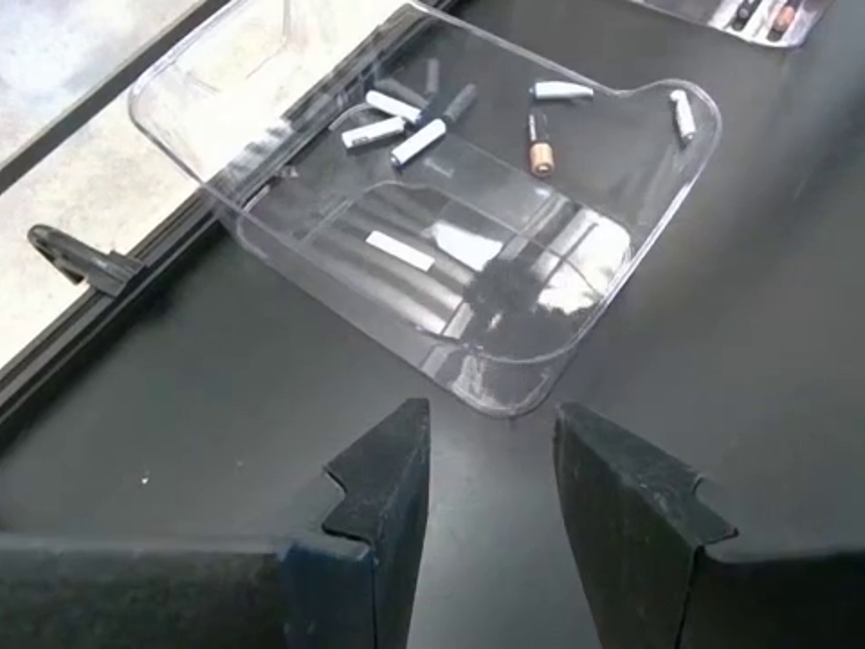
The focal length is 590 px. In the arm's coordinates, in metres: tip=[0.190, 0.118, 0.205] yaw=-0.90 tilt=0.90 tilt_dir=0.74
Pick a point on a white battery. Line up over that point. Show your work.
White battery: pixel (384, 101)
Where the gripper would land: (497, 586)
Offset right in the image ≈ -0.063 m
Offset up in the image ≈ 0.312 m
Image right, in the arm's axes = (cos(yaw), sin(yaw)) = (cos(-0.90), sin(-0.90)) = (0.622, -0.783)
Image up, in the arm's axes = (-sin(yaw), cos(yaw)) = (0.783, 0.622)
Move = offset right × image right + offset up × image up = -0.063 × (0.622, -0.783) + 0.312 × (0.783, 0.622) = (0.205, 0.243) m
Target = tip + move = (0.190, 0.118) + (0.205, 0.243) = (0.395, 0.361) m
Distance to move = √(0.205² + 0.243²) = 0.318 m
Lined up before moving (within 0.02 m)? 0.318 ≥ 0.02, so no
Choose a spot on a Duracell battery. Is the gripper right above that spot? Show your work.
Duracell battery: pixel (536, 123)
Where the gripper would land: (497, 586)
Offset right in the image ≈ 0.042 m
Offset up in the image ≈ 0.290 m
Image right, in the arm's axes = (cos(yaw), sin(yaw)) = (cos(-0.90), sin(-0.90)) = (0.622, -0.783)
Image up, in the arm's axes = (-sin(yaw), cos(yaw)) = (0.783, 0.622)
Move = offset right × image right + offset up × image up = 0.042 × (0.622, -0.783) + 0.290 × (0.783, 0.622) = (0.253, 0.147) m
Target = tip + move = (0.190, 0.118) + (0.253, 0.147) = (0.443, 0.265) m
Distance to move = √(0.253² + 0.147²) = 0.293 m
Lined up (within 0.02 m)? 0.293 ≥ 0.02, so no
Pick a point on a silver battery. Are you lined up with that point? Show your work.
Silver battery: pixel (427, 136)
Where the gripper would land: (497, 586)
Offset right in the image ≈ -0.033 m
Offset up in the image ≈ 0.277 m
Image right, in the arm's axes = (cos(yaw), sin(yaw)) = (cos(-0.90), sin(-0.90)) = (0.622, -0.783)
Image up, in the arm's axes = (-sin(yaw), cos(yaw)) = (0.783, 0.622)
Move = offset right × image right + offset up × image up = -0.033 × (0.622, -0.783) + 0.277 × (0.783, 0.622) = (0.196, 0.198) m
Target = tip + move = (0.190, 0.118) + (0.196, 0.198) = (0.386, 0.316) m
Distance to move = √(0.196² + 0.198²) = 0.279 m
Lined up (within 0.02 m)? 0.279 ≥ 0.02, so no
